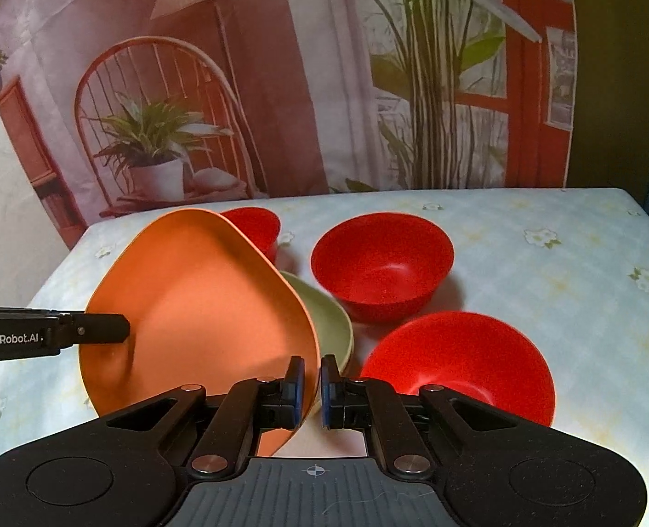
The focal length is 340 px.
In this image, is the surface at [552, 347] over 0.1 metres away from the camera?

Yes.

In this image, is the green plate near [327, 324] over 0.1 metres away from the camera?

Yes.

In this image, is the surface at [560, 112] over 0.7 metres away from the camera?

No.

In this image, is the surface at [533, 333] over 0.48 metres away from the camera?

No.

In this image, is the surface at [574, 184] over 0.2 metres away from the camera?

Yes.

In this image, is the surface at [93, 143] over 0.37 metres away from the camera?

Yes.

